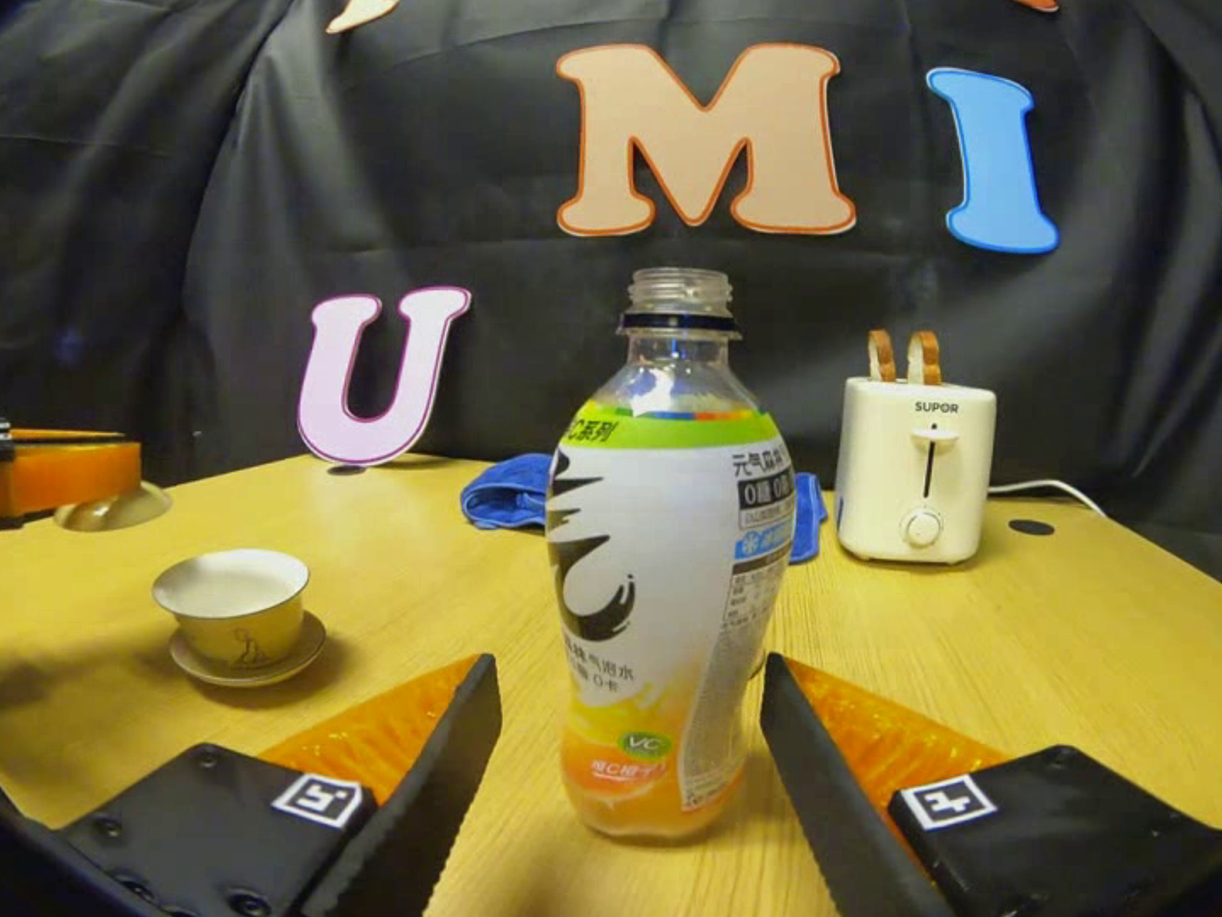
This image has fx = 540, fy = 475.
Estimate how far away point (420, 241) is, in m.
0.742
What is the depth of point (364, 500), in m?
0.581
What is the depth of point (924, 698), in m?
0.235
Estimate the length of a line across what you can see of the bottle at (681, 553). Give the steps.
Real size ≈ 5.5 cm
Opposite edges: (550, 553), (788, 553)
Size in pixels = 788 - 550 = 238 px
